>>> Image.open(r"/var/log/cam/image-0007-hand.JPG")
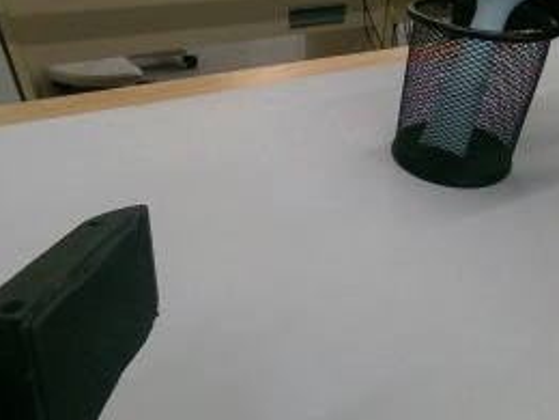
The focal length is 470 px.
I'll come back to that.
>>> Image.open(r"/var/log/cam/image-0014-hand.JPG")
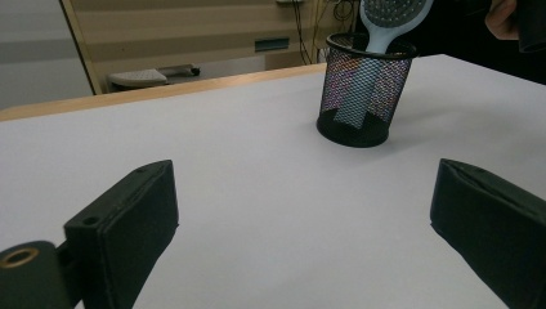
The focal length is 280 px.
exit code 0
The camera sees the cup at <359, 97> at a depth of 27.3 cm.
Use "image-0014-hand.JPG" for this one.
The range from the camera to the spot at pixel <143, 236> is 7.0 cm.
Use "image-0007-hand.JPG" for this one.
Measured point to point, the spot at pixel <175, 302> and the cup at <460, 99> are 19.2 cm apart.
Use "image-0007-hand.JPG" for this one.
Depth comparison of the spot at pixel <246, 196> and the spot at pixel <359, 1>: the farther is the spot at pixel <359, 1>.
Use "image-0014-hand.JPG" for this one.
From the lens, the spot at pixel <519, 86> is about 46.6 cm away.
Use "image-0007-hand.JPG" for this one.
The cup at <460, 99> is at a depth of 26.4 cm.
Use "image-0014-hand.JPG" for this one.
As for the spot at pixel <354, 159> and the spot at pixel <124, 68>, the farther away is the spot at pixel <124, 68>.
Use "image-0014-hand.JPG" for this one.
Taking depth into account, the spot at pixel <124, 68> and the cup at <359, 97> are 129.6 cm apart.
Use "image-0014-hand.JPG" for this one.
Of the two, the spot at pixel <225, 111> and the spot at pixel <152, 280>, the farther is the spot at pixel <225, 111>.
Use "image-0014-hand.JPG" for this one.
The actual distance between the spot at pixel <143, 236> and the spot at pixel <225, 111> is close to 29.8 cm.
